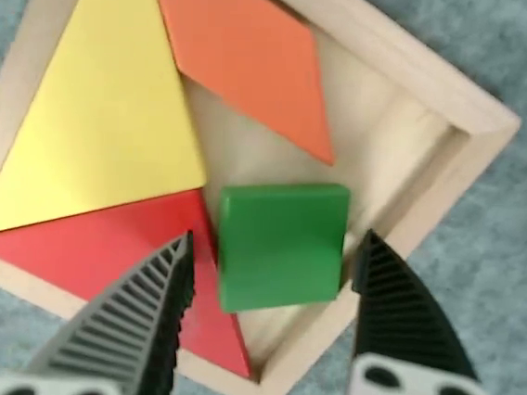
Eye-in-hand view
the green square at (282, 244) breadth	36 millimeters.
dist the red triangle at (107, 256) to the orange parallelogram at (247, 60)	68 millimeters.
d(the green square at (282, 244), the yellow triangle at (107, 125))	57 millimeters.
